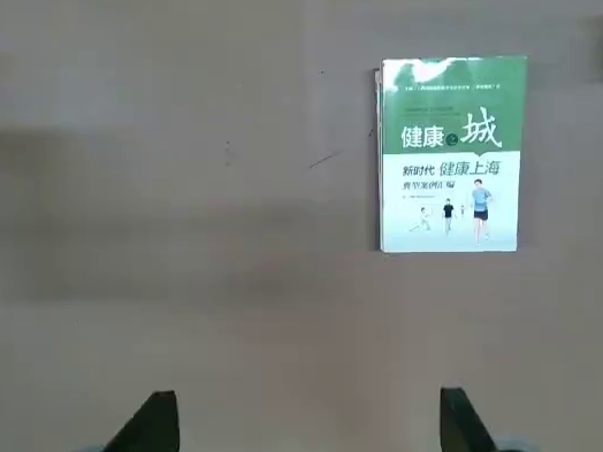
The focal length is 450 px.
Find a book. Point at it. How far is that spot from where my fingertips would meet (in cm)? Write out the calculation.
Where the fingertips would meet: pixel (313, 391), depth ~ 15.6 cm
Book: pixel (449, 113), depth ~ 54.7 cm
Ahead = object depth - fingertip depth = 54.7 - 15.6 = 39.1 cm
Right of the fingertips ~ 14.6 cm
Down from the fingertips ~ -20.5 cm
Distance = sqrt(ahead**2 + right**2 + down**2) = sqrt(39.1**2 + 14.6**2 + (-20.5)**2) = 46.5 cm
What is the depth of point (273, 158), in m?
0.605
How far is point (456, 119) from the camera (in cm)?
54.9
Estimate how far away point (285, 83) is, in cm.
58.4
